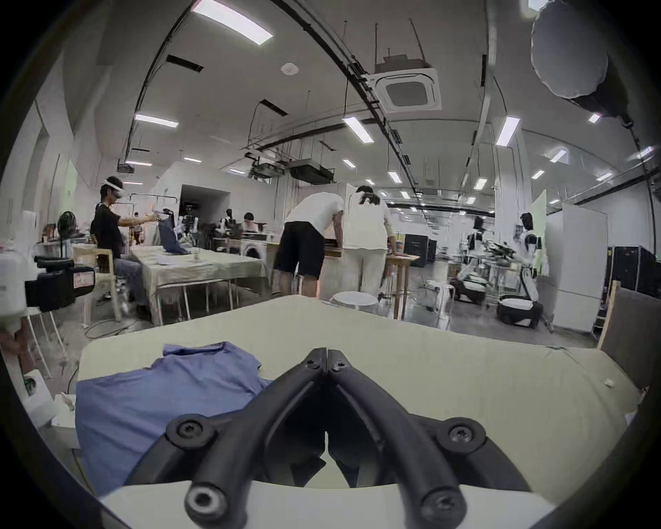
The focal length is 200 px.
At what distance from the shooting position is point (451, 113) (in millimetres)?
3781

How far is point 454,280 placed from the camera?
3.052 m

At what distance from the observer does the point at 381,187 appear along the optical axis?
811.9cm

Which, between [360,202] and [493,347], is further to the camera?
[360,202]

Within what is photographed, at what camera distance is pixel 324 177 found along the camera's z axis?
6850 mm

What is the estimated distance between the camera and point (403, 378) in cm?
47.1

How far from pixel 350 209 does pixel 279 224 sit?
6.662 metres

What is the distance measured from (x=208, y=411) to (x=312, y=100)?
20.742 feet

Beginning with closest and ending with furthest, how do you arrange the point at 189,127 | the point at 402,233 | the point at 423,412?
the point at 423,412
the point at 189,127
the point at 402,233

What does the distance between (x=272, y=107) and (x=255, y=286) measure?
5.910 metres

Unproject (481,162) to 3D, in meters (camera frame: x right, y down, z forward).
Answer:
(5.068, -3.445, 4.733)

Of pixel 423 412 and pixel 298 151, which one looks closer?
pixel 423 412

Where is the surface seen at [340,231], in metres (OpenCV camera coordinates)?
(0.098, -0.340, 1.997)

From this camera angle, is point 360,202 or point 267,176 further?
point 267,176

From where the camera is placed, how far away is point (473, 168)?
5314 millimetres

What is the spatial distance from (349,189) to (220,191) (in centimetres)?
471.7

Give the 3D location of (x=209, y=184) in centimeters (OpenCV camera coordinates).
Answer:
(-406.7, -270.0, 541.2)

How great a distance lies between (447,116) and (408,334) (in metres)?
6.400

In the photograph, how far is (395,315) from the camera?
66.95 inches

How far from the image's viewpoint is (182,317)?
145.4 centimetres

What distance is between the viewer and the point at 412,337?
731 millimetres

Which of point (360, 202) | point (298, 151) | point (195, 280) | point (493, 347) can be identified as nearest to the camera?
point (493, 347)

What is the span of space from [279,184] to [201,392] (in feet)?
26.646
